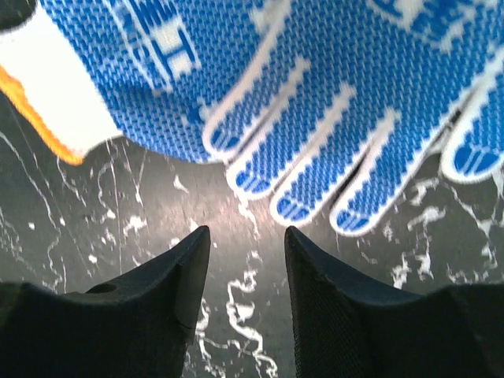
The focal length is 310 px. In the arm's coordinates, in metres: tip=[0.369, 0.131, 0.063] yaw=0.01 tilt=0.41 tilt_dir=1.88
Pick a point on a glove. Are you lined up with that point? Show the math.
Glove: pixel (352, 86)
Going straight down, the gripper lands at: (257, 194)
Offset right in the image ≈ 0.047 m
Offset up in the image ≈ 0.065 m
Image right, in the arm's axes = (cos(yaw), sin(yaw)) = (cos(0.01), sin(0.01)) = (1.000, 0.010)
Image up, in the arm's axes = (-sin(yaw), cos(yaw)) = (-0.010, 1.000)
Move = offset right × image right + offset up × image up = 0.047 × (1.000, 0.010) + 0.065 × (-0.010, 1.000) = (0.046, 0.065) m
Goal = tip + move = (0.369, 0.131) + (0.046, 0.065) = (0.415, 0.196) m
Length of the move = √(0.046² + 0.065²) = 0.080 m
Lined up (within 0.02 m)? 0.080 ≥ 0.02, so no
